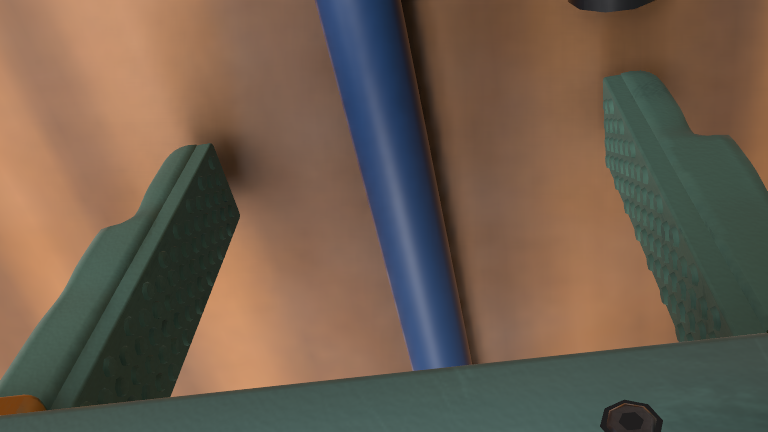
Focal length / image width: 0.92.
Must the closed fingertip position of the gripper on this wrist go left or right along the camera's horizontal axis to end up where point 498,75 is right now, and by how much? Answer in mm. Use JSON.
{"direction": "right", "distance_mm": 19}

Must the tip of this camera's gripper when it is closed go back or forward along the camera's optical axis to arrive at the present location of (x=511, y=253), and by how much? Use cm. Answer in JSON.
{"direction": "forward", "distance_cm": 2.3}

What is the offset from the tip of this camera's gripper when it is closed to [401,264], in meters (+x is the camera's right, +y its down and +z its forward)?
(-0.001, 0.025, 0.007)

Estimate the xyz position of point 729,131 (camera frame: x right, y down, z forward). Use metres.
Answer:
(0.075, -0.018, 0.153)

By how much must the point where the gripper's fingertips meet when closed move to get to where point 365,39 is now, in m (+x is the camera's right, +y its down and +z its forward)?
(-0.009, -0.019, -0.022)

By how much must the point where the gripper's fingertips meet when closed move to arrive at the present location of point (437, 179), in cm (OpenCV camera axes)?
(0.7, 0.6, 1.2)

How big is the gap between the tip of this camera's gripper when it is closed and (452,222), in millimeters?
27

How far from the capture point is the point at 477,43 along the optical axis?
0.14 m

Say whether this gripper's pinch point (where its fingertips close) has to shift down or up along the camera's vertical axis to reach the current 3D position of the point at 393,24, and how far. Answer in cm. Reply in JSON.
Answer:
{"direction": "up", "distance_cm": 2.2}

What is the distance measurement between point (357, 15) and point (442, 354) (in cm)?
8.7

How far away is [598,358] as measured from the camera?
0.06m

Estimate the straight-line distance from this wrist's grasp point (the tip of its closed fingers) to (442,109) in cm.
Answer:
1.2

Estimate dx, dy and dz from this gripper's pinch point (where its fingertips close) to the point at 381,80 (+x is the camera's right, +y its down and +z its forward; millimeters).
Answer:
(-6, -12, -18)

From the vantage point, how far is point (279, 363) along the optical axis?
0.660 ft

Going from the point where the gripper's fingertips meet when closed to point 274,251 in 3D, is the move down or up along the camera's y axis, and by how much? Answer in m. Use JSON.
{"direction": "down", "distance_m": 0.023}

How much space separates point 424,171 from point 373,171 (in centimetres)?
1.1

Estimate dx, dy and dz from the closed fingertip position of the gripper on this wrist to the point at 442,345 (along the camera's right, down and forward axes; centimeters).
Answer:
(0.9, 4.6, 2.1)

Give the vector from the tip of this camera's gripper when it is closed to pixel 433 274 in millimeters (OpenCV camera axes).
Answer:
(6, 27, 10)

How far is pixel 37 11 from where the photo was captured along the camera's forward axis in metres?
0.15
